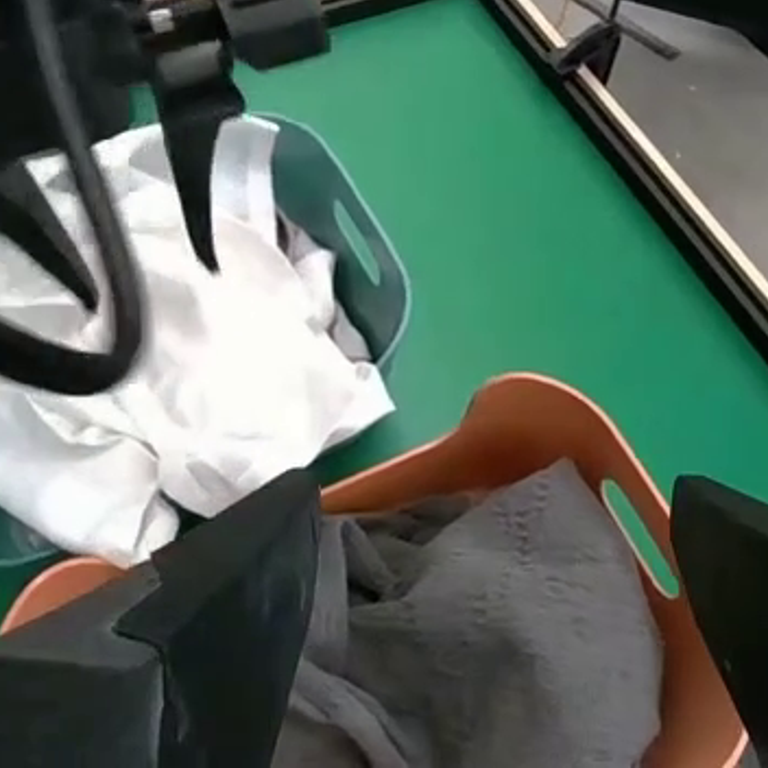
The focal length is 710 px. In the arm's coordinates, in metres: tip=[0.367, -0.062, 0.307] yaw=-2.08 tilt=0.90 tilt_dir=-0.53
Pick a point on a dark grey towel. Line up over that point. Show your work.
Dark grey towel: pixel (481, 666)
Going straight down, the gripper lands at: (452, 686)
Offset right in the picture: about 0.010 m
Offset up in the picture: about 0.006 m
Picture right, in the arm's axes = (cos(yaw), sin(yaw)) = (cos(-2.08), sin(-2.08)) = (-0.487, -0.873)
Picture up, in the arm's axes = (-sin(yaw), cos(yaw)) = (0.873, -0.487)
Move = offset right * picture right + offset up * picture up = 0.010 * (-0.487, -0.873) + 0.006 * (0.873, -0.487) = (0.000, -0.012) m
Target = tip + move = (0.367, -0.062) + (0.000, -0.012) = (0.367, -0.074) m
Length of the move = sqrt(0.000^2 + (-0.012)^2) = 0.012 m
Lined up before moving (within 0.02 m)? 0.012 < 0.02, so yes
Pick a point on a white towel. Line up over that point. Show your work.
White towel: pixel (243, 396)
Going straight down, the gripper lands at: (452, 686)
Offset right in the picture: about -0.106 m
Offset up in the picture: about 0.138 m
Picture right, in the arm's axes = (cos(yaw), sin(yaw)) = (cos(-2.08), sin(-2.08)) = (-0.487, -0.873)
Picture up, in the arm's axes = (-sin(yaw), cos(yaw)) = (0.873, -0.487)
Move = offset right * picture right + offset up * picture up = -0.106 * (-0.487, -0.873) + 0.138 * (0.873, -0.487) = (0.172, 0.025) m
Target = tip + move = (0.367, -0.062) + (0.172, 0.025) = (0.539, -0.037) m
Length of the move = sqrt(0.172^2 + 0.025^2) = 0.174 m
Lined up before moving (within 0.02 m)? 0.174 >= 0.02, so no
